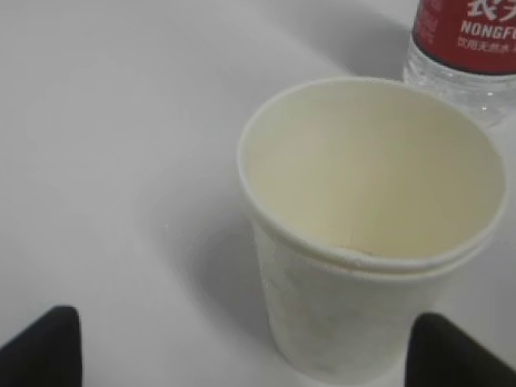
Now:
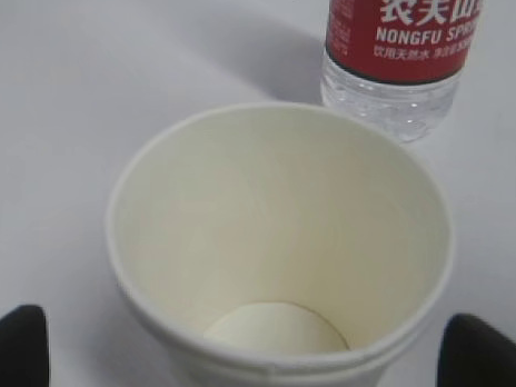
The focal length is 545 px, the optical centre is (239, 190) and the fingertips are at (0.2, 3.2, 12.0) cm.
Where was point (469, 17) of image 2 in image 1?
out of view
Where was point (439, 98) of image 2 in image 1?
[515, 89]
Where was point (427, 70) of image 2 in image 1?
[506, 63]
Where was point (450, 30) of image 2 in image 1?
out of view
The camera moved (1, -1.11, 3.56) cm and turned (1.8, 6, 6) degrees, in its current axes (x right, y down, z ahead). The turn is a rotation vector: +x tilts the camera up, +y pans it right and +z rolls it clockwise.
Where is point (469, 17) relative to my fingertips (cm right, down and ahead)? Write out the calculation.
In image 1: out of view, so can't triangulate
Depth by eye ≈ 21.5 cm
Right of the camera = (x - centre x) · depth / focal length = (469 - 239) · 21.5 / 545 = 9.1 cm
Down from the camera = (y - centre y) · depth / focal length = (17 - 190) · 21.5 / 545 = -6.8 cm
Offset = (right, down, depth) - fingertips = (9.1, -6.8, 21.5) - (0.2, 3.2, 12.0) = (8.9, -10.0, 9.5) cm
Between the fingers? no
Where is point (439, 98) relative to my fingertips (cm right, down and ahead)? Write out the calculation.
In image 1: (515, 89)
Lens distortion: small, but the shift is too small to rely on once the turn is undone
Depth by eye ≈ 24.0 cm
Right of the camera = (x - centre x) · depth / focal length = (439 - 239) · 24.0 / 545 = 8.8 cm
Down from the camera = (y - centre y) · depth / focal length = (98 - 190) · 24.0 / 545 = -4.1 cm
Offset = (right, down, depth) - fingertips = (8.8, -4.1, 24.0) - (0.2, 3.2, 12.0) = (8.6, -7.3, 12.0) cm
Between the fingers? no
